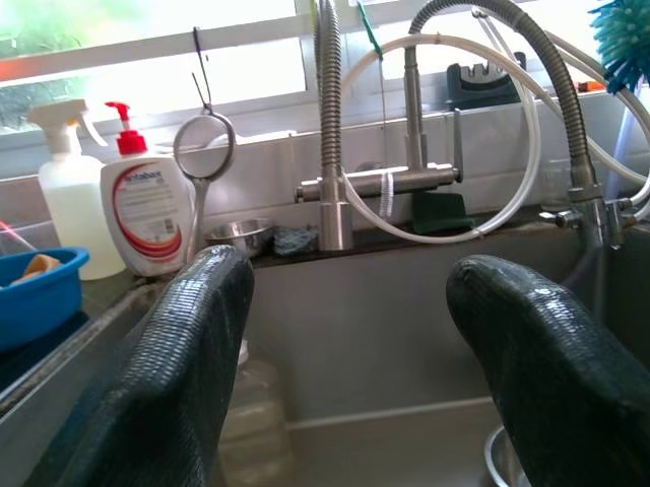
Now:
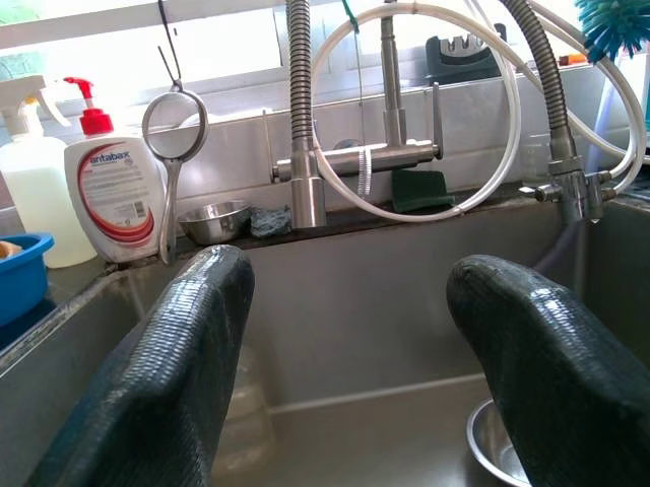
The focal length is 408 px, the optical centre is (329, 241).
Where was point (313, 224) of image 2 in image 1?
[340, 247]
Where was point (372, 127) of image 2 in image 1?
[393, 150]
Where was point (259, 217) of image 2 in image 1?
[282, 236]
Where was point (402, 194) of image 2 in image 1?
[422, 215]
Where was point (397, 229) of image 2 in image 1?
[416, 250]
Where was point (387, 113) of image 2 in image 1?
[409, 137]
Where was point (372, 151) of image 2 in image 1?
[394, 174]
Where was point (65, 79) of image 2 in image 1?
[106, 104]
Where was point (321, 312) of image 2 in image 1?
[340, 330]
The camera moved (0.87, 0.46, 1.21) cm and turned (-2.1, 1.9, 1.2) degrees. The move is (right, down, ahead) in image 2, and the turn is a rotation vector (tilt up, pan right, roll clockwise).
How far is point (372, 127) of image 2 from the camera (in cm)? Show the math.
Match in image 1: (393, 150)
Lens distortion: small
Without the rotation = (393, 150) rotated by (2.1, -1.9, -1.2) degrees = (378, 133)
Shift in x = 378 − 372 = 6 px, too small to triangulate
Depth by eye ≈ 47.0 cm
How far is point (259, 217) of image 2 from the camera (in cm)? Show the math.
Match in image 1: (282, 236)
Lens distortion: small
Without the rotation = (282, 236) rotated by (2.1, -1.9, -1.2) degrees = (268, 222)
Shift in x = 268 − 259 = 9 px, too small to triangulate
Depth by eye ≈ 46.1 cm
